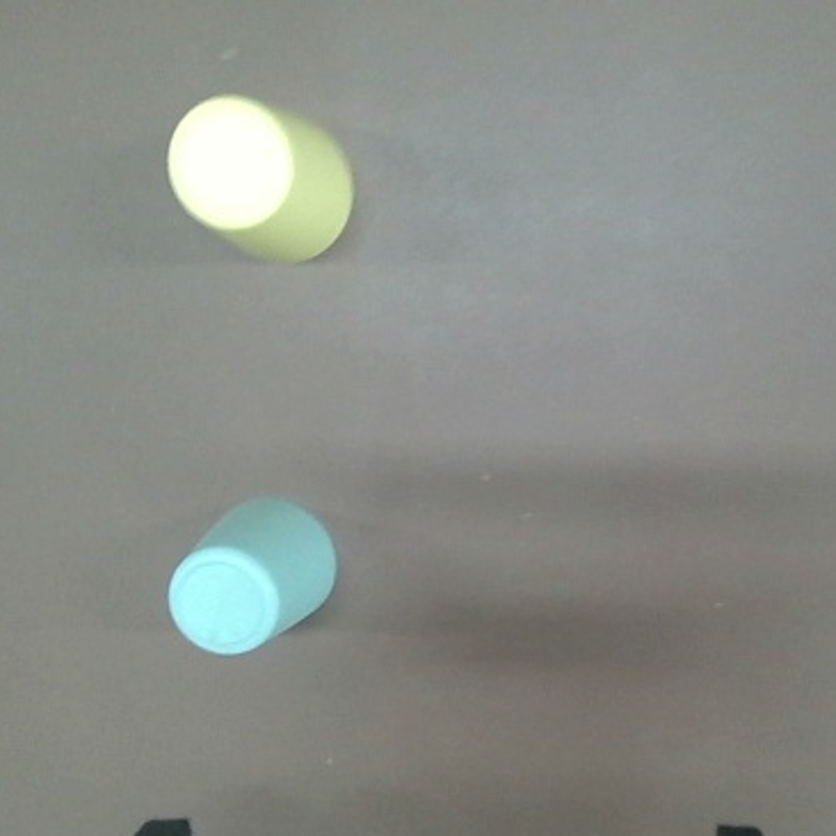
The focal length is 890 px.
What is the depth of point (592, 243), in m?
0.477
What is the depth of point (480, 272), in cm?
48.2
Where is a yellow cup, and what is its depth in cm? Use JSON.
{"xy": [254, 167], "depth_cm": 39.2}
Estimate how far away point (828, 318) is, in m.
0.482
